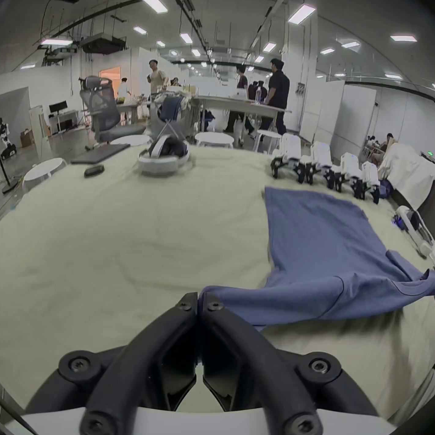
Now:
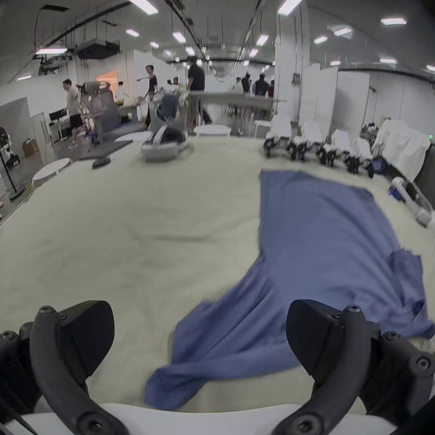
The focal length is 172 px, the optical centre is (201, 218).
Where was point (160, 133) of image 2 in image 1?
[159, 144]
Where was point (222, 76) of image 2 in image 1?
[226, 79]
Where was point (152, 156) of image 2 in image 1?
[149, 170]
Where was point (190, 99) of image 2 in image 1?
[193, 103]
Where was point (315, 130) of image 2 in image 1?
[325, 152]
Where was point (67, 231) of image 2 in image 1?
[53, 260]
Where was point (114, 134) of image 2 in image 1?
[111, 134]
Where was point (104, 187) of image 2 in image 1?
[95, 204]
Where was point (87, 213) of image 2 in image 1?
[75, 238]
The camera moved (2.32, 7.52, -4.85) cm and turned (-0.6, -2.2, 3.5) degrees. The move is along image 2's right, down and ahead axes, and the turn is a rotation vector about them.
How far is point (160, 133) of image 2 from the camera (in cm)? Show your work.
Same point in image 1: (159, 144)
Lens distortion: too large to triangulate
Estimated depth ≈ 64.4 cm
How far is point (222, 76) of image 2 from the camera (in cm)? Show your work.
Same point in image 1: (226, 79)
Lens distortion: too large to triangulate
Estimated depth ≈ 521.1 cm
